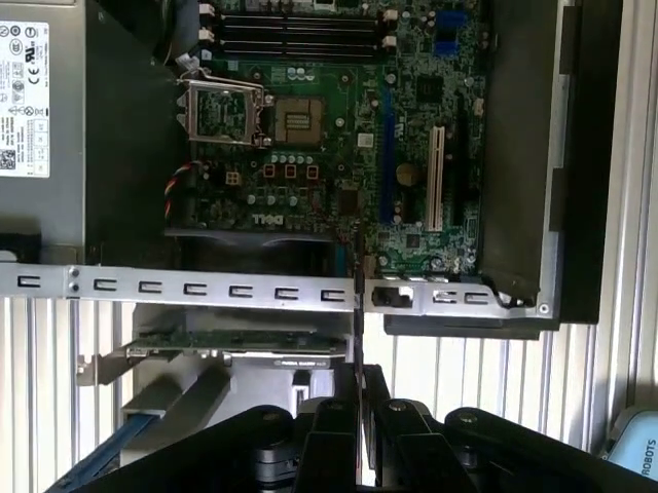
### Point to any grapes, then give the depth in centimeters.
not found

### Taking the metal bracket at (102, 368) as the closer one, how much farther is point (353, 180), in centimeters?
9.6

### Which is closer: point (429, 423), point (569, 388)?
point (429, 423)

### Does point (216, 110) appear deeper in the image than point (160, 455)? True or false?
true

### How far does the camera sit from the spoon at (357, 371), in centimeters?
not in the image

